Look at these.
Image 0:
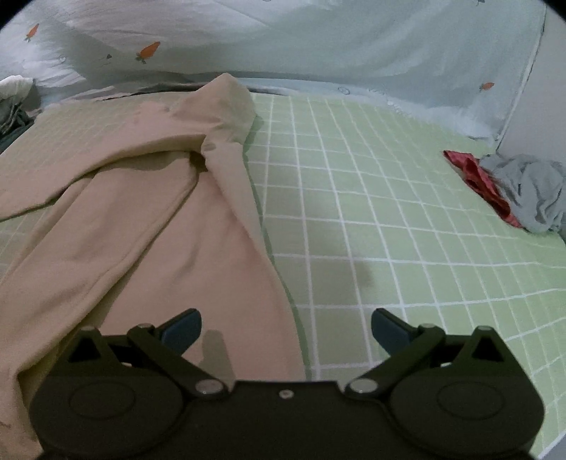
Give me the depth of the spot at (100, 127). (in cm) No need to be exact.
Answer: 34 cm
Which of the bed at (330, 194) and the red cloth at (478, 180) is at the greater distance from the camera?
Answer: The red cloth
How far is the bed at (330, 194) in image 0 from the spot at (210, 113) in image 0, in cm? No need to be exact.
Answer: 18 cm
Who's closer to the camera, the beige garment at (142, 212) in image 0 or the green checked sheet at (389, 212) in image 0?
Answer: The beige garment
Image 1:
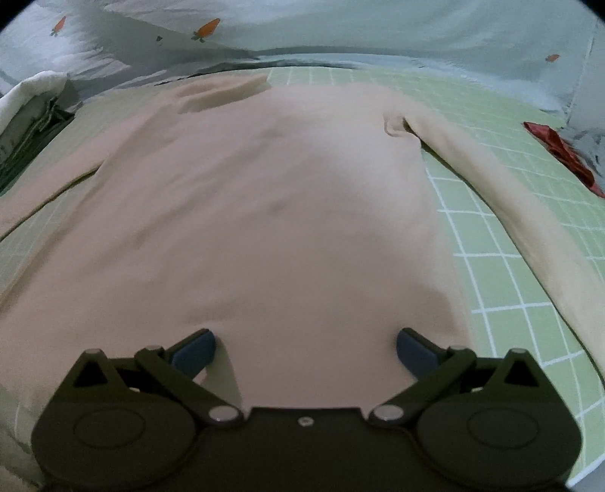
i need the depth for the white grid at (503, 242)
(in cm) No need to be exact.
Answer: 19 cm
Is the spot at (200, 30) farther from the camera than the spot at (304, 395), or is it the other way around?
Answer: The spot at (200, 30)
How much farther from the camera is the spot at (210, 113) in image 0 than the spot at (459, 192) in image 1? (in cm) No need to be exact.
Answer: 6 cm
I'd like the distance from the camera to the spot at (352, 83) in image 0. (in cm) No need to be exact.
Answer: 50 cm
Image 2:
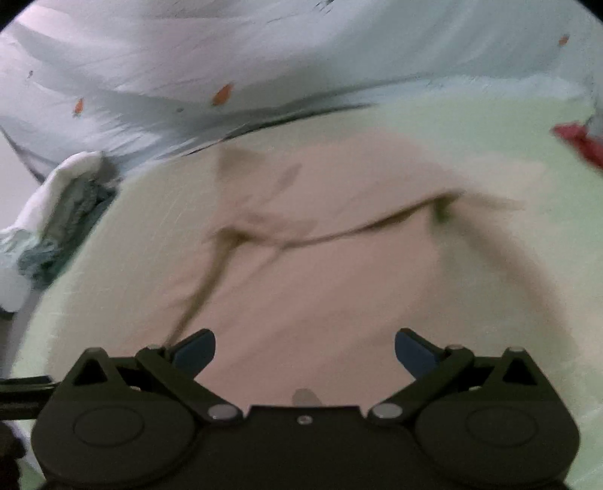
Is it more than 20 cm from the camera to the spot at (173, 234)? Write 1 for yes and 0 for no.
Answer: 1
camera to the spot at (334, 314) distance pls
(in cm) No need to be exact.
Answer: 22 cm
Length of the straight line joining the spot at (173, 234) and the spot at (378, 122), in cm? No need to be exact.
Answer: 38 cm
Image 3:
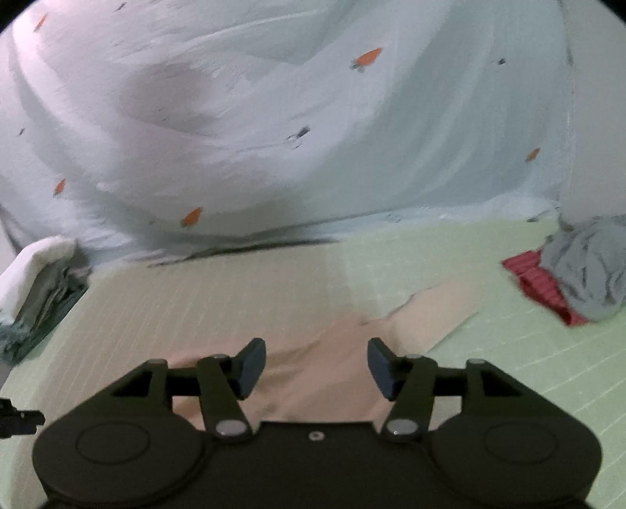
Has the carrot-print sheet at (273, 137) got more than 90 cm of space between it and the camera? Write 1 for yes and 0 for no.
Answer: 0
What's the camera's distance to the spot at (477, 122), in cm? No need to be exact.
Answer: 49 cm
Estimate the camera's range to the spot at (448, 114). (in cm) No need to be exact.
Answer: 48 cm
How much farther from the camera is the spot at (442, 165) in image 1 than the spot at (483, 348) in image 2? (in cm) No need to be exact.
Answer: 8 cm
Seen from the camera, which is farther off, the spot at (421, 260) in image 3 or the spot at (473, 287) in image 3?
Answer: The spot at (421, 260) in image 3
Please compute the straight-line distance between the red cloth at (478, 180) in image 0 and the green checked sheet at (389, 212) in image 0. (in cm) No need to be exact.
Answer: 23 cm
